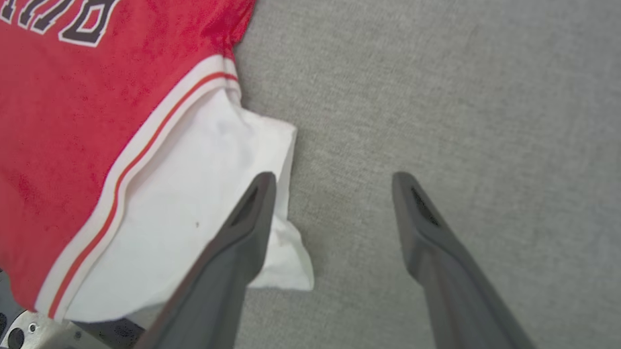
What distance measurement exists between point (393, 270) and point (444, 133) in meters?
0.072

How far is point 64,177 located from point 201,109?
3.56 inches

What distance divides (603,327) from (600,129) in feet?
0.308

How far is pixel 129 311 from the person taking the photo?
0.569ft

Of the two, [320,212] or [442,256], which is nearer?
[442,256]

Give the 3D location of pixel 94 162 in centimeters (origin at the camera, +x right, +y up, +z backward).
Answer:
(-11.8, 0.7, -18.3)

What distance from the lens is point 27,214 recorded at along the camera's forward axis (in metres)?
0.187

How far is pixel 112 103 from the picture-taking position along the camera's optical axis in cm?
18.6

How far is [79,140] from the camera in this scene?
0.187 meters

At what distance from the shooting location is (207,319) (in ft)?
0.225

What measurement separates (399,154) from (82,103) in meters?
0.180

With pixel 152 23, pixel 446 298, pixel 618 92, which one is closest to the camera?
pixel 446 298

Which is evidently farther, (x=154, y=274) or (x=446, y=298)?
(x=154, y=274)

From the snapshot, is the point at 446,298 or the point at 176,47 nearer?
the point at 446,298

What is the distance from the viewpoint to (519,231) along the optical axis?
151mm

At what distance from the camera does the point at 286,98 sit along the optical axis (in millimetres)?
171

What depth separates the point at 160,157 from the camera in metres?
0.177

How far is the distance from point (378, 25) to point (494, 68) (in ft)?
0.211

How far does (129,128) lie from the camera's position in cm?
18.1

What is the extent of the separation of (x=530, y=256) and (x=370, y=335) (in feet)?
0.278

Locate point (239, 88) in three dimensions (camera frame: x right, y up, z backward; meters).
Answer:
(-0.037, 0.045, -0.173)

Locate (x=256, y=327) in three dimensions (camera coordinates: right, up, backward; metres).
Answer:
(-0.027, -0.076, -0.166)

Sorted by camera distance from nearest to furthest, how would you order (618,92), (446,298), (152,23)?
(446,298) < (618,92) < (152,23)
